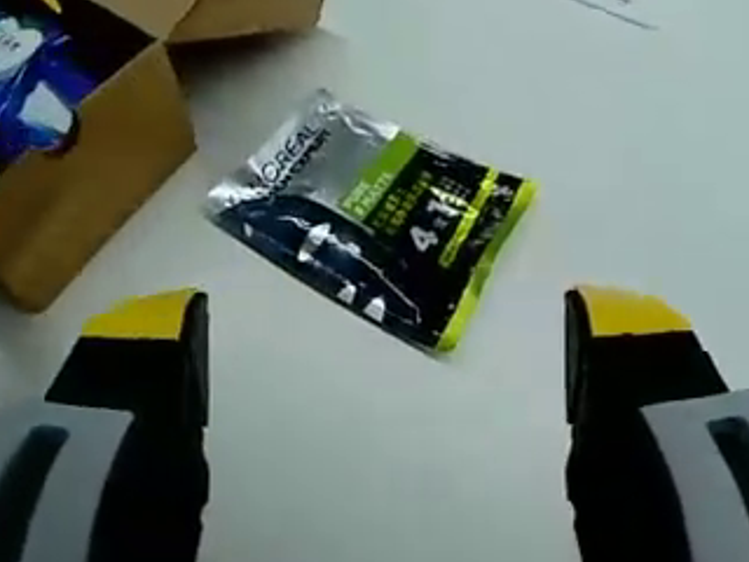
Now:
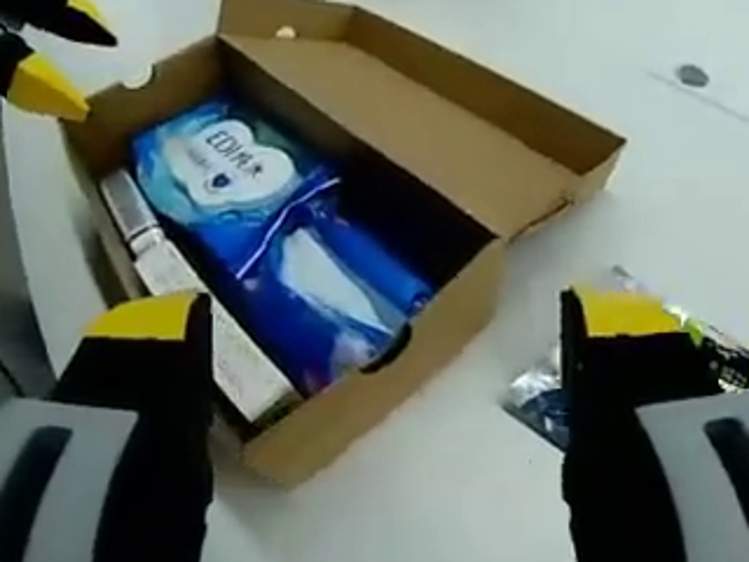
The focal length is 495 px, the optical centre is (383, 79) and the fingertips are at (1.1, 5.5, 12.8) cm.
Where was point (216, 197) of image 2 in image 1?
out of view
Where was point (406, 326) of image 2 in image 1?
[76, 113]
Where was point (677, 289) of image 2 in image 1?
[392, 107]
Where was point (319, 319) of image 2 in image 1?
[38, 137]
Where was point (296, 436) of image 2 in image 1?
[7, 229]
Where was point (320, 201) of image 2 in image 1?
[55, 55]
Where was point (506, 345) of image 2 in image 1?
[213, 162]
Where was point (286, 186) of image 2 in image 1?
[33, 51]
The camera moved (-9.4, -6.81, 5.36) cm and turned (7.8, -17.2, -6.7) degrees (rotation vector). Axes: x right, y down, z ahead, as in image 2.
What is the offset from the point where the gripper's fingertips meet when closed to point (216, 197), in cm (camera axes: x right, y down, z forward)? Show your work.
Match in image 1: out of view, so can't triangulate
Depth by eye ≈ 30.8 cm
Right of the camera ≈ -11.1 cm
Down from the camera ≈ 7.8 cm
Offset = (right, down, depth) − fingertips = (-11.1, 7.8, 30.8) − (1.1, 5.5, 12.8) = (-12.2, 2.3, 18.0) cm
Would the fingertips close on that exact spot? no
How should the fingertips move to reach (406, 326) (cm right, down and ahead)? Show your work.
Match in image 1: (76, 113)
Lens distortion: too large to triangulate
Depth by eye ≈ 18.5 cm
Right of the camera ≈ 0.9 cm
Down from the camera ≈ 10.1 cm
Offset = (right, down, depth) − fingertips = (0.9, 10.1, 18.5) − (1.1, 5.5, 12.8) = (-0.2, 4.6, 5.7) cm
Would the fingertips close on that exact spot? no
